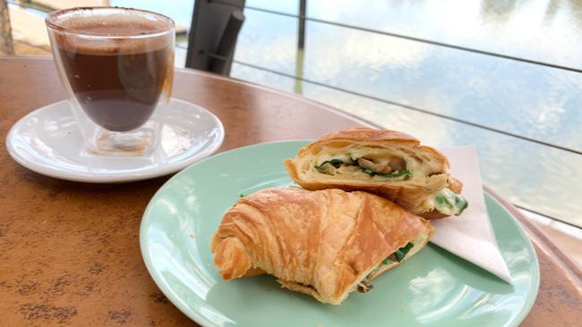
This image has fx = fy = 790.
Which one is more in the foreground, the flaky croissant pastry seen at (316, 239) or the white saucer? flaky croissant pastry
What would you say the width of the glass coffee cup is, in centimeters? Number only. 7.2
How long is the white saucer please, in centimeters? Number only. 14.2
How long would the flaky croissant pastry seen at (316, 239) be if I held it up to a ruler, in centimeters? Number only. 11.2
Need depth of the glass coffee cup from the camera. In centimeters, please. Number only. 50.3
